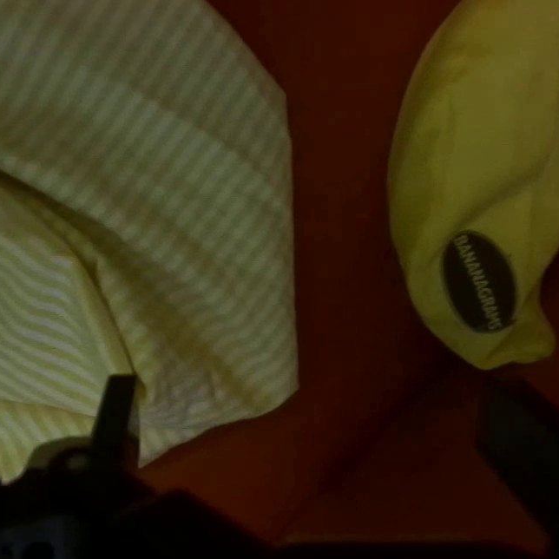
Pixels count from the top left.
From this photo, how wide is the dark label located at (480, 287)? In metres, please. It measures about 0.031 metres.
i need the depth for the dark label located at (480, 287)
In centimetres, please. It's 29.9 centimetres away.
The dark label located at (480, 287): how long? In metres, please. Best guess, 0.051 metres.
